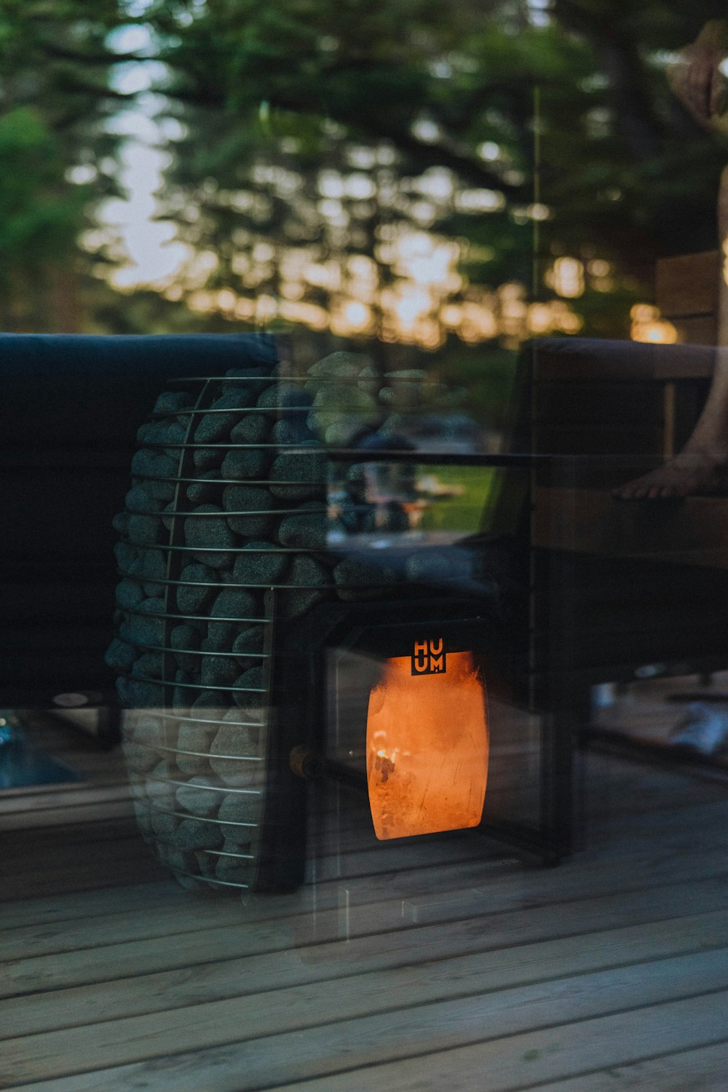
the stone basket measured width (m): 0.4
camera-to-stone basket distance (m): 2.3
